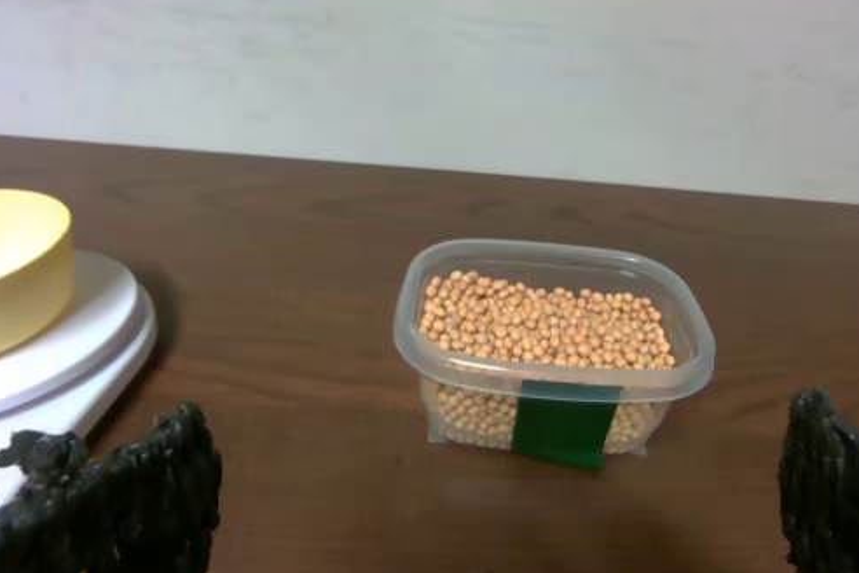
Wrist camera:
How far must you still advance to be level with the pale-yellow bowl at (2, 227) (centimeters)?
22.2 centimeters
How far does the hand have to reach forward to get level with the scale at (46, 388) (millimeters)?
143 millimeters
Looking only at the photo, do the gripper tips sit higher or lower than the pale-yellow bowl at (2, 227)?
Lower
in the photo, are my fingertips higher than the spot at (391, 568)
Yes
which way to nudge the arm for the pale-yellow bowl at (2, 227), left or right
Left
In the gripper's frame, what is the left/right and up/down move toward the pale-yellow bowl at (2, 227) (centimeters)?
Left by 27.6 centimeters, down by 4.2 centimeters
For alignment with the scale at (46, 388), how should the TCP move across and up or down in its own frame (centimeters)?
Left by 21.0 centimeters, down by 9.3 centimeters
